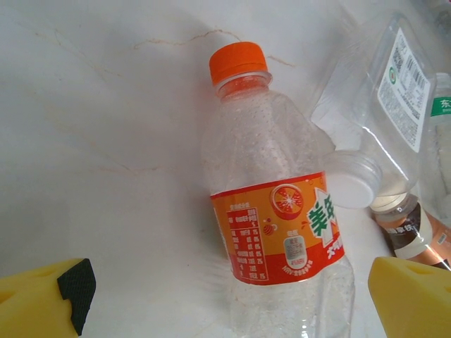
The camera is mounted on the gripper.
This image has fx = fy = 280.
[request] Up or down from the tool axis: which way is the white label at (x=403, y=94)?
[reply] The gripper should go up.
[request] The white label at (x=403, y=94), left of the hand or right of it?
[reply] Confirmed: right.
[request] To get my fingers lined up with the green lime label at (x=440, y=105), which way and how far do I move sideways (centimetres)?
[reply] It's 21.4 centimetres right.
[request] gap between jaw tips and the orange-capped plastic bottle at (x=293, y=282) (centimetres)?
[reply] Looks like 3.3 centimetres.
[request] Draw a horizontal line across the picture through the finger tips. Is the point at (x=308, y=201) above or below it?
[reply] In the picture, the point at (x=308, y=201) is above the finger tips.
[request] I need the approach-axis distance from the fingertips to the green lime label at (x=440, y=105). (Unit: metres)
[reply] 0.209 metres.
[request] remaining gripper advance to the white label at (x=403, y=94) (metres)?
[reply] Around 0.144 metres to go.
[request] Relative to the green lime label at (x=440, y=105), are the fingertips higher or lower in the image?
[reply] The fingertips are lower in the image.
